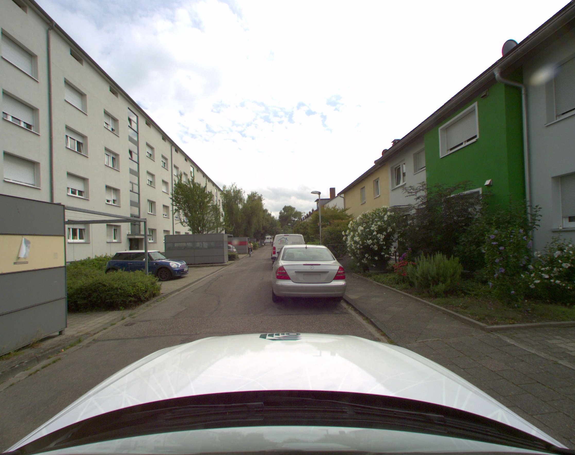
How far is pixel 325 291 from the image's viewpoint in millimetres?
5509

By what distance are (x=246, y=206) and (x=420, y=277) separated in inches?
1677

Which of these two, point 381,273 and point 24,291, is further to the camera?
point 381,273

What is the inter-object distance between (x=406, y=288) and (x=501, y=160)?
14.8 feet

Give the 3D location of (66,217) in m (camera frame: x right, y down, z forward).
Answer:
(-4.05, -0.18, 4.41)

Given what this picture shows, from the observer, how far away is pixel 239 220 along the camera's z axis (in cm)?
4722

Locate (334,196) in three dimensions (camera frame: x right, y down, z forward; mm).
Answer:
(7151, -4690, 39636)

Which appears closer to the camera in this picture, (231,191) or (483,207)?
(483,207)

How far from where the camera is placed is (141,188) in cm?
2276

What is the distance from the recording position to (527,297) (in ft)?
17.9

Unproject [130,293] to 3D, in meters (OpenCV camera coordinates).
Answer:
(-3.89, 1.61, 5.95)

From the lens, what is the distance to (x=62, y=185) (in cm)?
1396

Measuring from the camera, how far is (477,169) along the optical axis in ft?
27.2

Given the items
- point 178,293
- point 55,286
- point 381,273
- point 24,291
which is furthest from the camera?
point 381,273

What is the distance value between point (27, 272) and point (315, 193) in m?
14.0

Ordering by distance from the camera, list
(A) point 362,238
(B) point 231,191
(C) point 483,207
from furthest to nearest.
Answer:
(B) point 231,191 → (A) point 362,238 → (C) point 483,207

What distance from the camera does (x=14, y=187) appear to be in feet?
37.0

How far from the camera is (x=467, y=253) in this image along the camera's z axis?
254 inches

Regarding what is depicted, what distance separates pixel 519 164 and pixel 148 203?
26.5m

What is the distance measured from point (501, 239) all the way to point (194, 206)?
21624 millimetres

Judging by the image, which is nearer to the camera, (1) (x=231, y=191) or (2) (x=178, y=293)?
(2) (x=178, y=293)

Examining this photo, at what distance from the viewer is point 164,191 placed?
2816 centimetres

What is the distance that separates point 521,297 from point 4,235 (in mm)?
9190
